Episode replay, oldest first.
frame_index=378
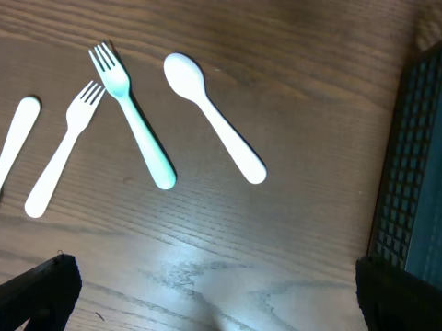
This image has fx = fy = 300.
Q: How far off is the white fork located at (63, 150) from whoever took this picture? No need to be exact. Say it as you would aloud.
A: Twelve inches.
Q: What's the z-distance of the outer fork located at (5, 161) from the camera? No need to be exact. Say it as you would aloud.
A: Twelve inches.
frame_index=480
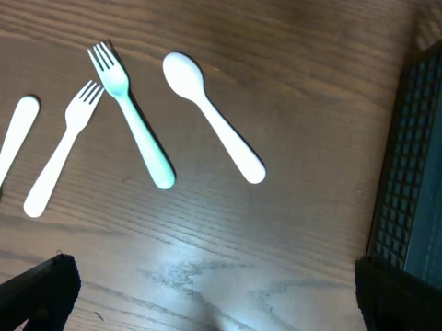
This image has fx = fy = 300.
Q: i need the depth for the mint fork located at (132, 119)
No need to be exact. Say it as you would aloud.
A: Twelve inches.
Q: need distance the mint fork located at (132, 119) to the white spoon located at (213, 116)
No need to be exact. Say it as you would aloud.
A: Three inches.
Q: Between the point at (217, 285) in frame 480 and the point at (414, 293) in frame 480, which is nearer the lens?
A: The point at (414, 293) in frame 480.
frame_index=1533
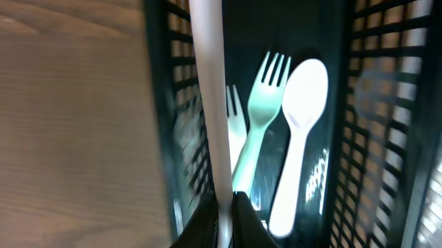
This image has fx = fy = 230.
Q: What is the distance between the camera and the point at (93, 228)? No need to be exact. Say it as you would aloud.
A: Nine inches.
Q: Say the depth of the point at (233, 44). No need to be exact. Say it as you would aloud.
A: Seven inches.
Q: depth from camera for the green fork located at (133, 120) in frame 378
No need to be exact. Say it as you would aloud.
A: Twelve inches.
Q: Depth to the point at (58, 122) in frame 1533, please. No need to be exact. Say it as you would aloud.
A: Eight inches.
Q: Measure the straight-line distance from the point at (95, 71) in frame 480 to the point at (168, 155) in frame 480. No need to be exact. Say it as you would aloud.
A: Five inches.
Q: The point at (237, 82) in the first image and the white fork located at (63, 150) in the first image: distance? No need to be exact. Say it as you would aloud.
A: Eight inches.
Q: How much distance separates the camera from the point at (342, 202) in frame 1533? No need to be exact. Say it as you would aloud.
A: Eight inches.
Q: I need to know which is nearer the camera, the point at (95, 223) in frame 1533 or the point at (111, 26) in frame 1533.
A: The point at (111, 26) in frame 1533.
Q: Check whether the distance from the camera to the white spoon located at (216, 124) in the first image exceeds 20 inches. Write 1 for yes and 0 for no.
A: 0
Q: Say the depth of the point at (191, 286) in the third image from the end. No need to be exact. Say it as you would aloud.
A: Thirteen inches.
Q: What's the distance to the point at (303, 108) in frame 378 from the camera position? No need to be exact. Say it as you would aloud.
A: Twelve inches.
